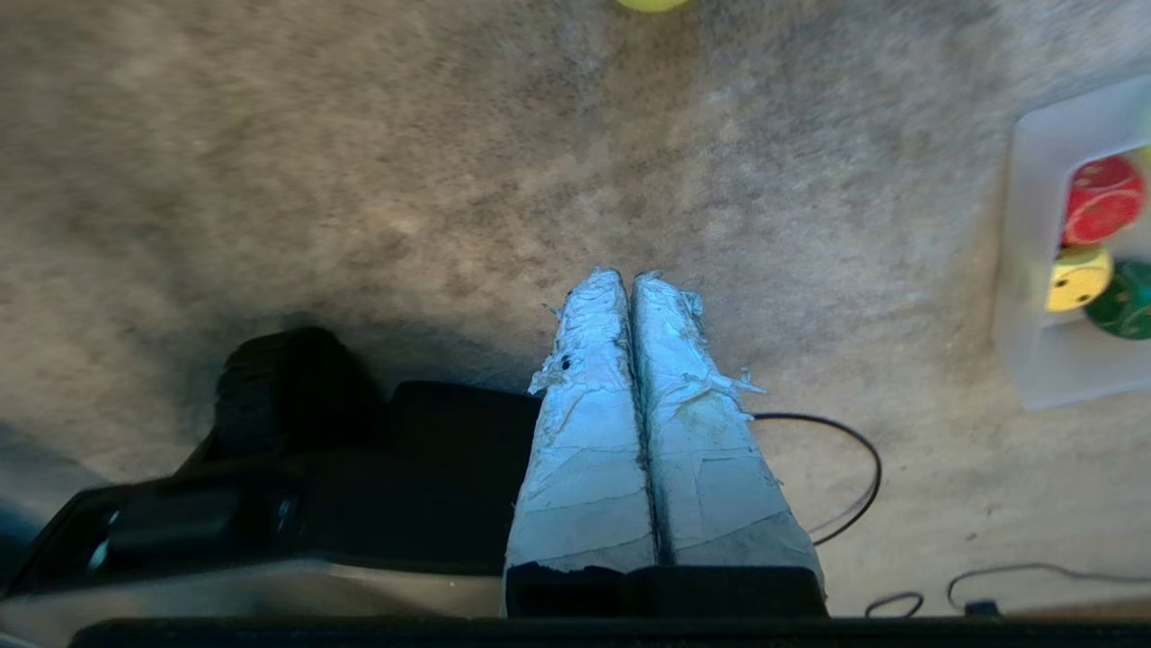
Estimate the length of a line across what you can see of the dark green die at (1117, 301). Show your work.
Real size: about 6.4 cm
Endpoints: (1117, 262), (1117, 337)
Apparent size = 337 - 262 = 75 px
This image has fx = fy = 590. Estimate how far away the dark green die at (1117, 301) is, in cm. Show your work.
Distance from the camera = focal length * real size / apparent size = 590 * 6.4 / 75 = 50.3 cm
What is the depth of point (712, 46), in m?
0.379
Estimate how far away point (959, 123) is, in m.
0.416
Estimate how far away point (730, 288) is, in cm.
52.7
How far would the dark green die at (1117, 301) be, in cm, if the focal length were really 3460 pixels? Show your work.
Distance from the camera = focal length * real size / apparent size = 3460 * 6.4 / 75 = 295.3 cm
